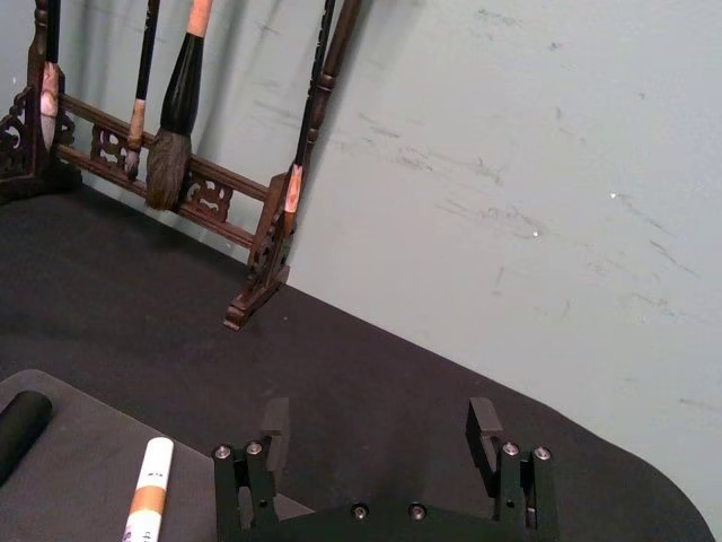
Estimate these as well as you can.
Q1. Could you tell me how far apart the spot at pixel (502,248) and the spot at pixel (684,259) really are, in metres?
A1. 0.134 m

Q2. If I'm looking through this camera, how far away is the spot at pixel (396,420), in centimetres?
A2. 33.5 cm

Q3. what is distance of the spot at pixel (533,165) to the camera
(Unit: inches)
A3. 13.7 in

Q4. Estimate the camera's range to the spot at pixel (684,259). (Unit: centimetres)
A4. 33.8 cm

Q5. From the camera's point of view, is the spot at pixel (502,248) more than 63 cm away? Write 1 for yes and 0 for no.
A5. 0

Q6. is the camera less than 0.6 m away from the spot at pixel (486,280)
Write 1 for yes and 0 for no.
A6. 1

